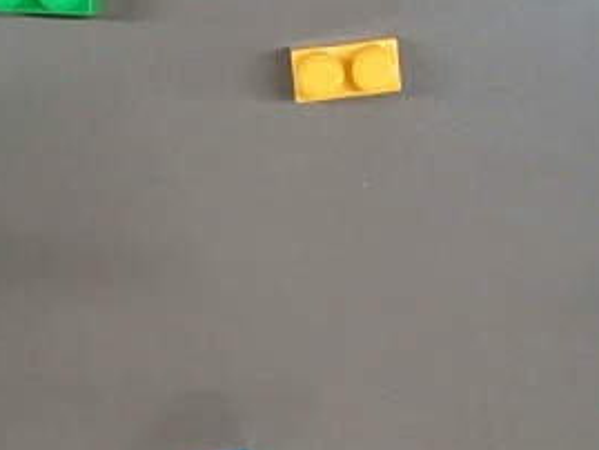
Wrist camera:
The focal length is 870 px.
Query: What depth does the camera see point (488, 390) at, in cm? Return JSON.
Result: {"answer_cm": 60.7}
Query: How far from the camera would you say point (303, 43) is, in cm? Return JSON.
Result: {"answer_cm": 53.5}
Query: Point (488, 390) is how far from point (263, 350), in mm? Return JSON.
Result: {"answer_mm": 158}
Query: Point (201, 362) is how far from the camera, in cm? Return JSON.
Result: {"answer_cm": 58.9}
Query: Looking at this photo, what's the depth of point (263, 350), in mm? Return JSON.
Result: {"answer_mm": 589}
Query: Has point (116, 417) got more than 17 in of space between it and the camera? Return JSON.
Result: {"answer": true}
